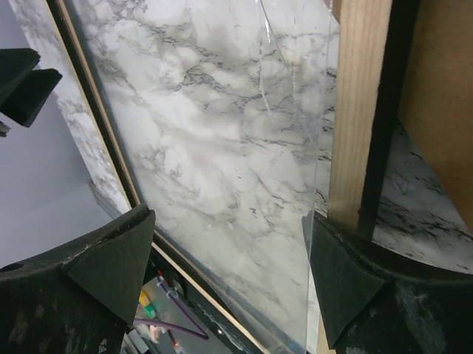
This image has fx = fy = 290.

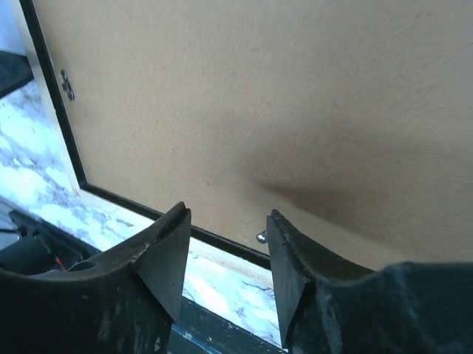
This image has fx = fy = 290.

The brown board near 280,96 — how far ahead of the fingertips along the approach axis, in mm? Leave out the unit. 38
